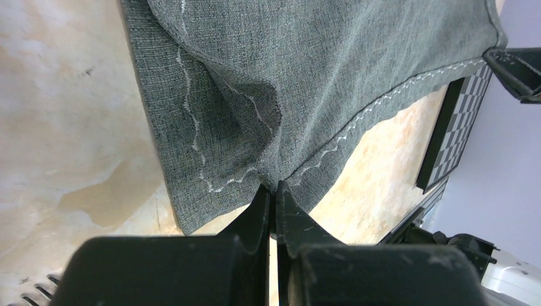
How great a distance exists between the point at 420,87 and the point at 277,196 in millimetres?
313

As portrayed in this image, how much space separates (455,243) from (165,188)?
561 millimetres

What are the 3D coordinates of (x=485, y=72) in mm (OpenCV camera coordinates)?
(443, -170, 575)

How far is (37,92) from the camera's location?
97 millimetres

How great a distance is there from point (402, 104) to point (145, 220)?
0.305 metres

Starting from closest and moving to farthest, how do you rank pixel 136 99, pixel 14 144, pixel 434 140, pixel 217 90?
1. pixel 14 144
2. pixel 136 99
3. pixel 217 90
4. pixel 434 140

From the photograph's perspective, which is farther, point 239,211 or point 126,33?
point 239,211

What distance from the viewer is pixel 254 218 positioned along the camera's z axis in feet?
0.305

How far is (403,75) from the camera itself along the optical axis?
31.3 cm

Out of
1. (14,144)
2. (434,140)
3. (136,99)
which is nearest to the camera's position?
(14,144)

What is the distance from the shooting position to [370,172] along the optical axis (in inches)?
13.78

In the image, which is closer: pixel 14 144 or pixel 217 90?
pixel 14 144

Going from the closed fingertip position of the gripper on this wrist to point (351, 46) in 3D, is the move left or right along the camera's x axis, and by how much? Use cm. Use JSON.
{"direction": "right", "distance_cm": 6.1}

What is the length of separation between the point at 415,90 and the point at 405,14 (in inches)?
4.31

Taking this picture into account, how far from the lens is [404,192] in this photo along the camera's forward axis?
1.658 feet

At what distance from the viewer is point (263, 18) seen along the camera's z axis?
148 millimetres

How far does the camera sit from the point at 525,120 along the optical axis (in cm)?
65.0

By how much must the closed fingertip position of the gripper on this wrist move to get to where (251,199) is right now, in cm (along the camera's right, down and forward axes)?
(-1.6, 1.2, 4.0)

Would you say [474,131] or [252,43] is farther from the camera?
[474,131]

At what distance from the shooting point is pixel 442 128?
0.492 m

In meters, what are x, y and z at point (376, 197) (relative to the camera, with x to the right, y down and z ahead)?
(0.148, 0.065, 0.400)

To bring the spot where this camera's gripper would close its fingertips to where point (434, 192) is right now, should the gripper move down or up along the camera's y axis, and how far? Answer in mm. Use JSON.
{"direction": "down", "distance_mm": 83}

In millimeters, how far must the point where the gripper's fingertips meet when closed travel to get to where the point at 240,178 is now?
34

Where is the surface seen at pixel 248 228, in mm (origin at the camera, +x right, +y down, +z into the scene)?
(-8, 23, 84)

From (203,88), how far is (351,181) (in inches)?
8.85

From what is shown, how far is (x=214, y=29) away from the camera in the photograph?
130 millimetres

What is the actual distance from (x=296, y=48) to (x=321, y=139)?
0.077m
